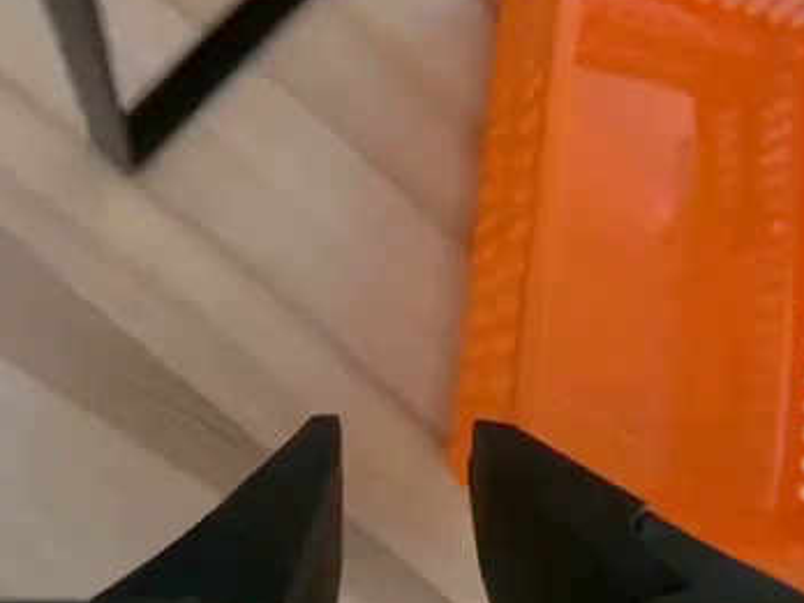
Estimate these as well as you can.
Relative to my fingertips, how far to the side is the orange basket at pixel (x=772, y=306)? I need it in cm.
9.9 right
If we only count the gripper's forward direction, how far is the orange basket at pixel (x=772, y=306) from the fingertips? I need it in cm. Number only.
8.6
